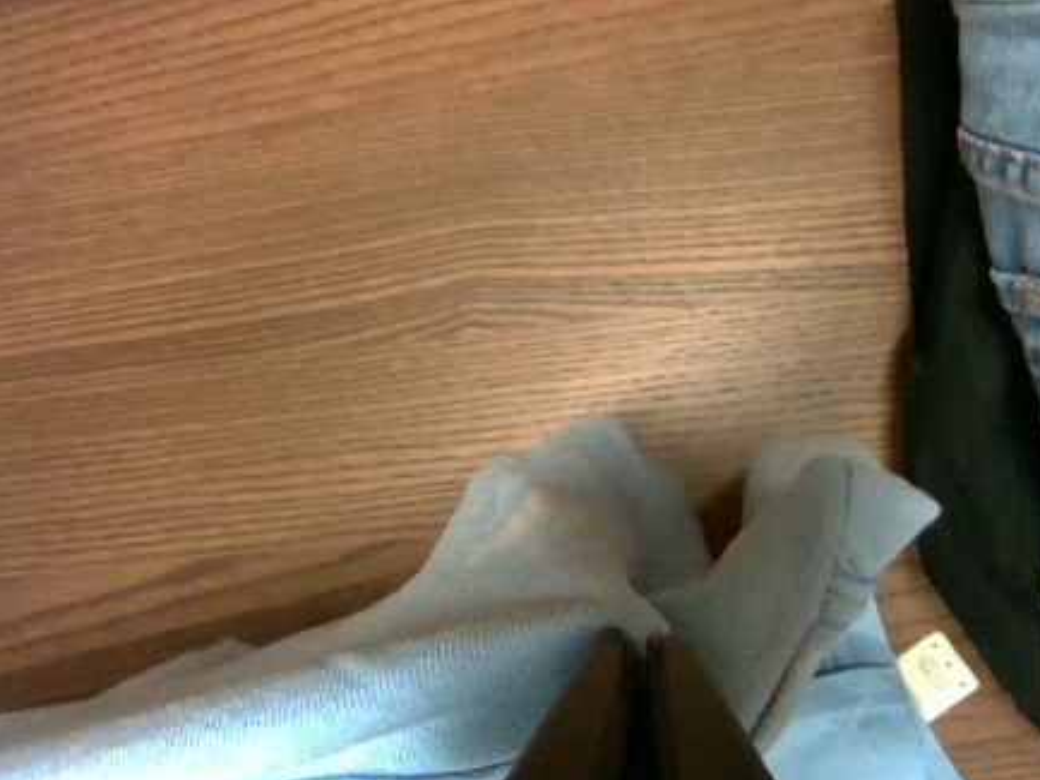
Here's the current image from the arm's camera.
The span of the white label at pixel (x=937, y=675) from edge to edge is 0.023 meters.
